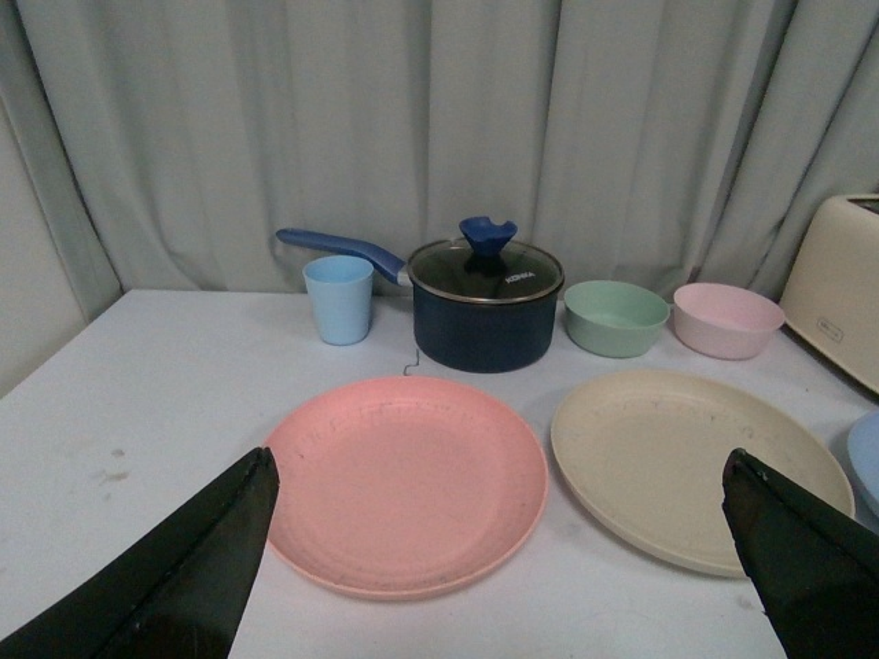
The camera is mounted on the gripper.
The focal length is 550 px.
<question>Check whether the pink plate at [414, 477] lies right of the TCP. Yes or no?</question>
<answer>No.</answer>
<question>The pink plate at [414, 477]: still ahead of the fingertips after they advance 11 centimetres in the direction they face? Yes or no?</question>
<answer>Yes.</answer>
